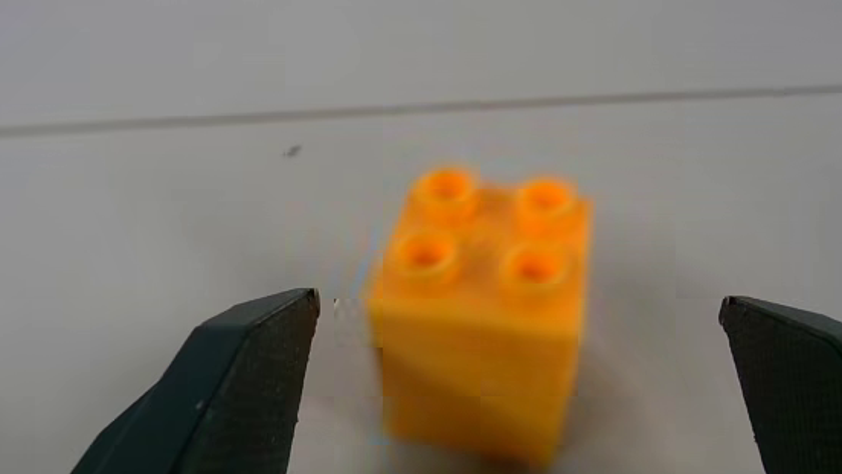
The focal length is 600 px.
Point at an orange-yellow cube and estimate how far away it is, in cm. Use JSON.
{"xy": [481, 313], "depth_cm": 9.1}
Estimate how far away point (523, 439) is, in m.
0.11
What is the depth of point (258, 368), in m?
0.07
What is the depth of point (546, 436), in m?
0.10
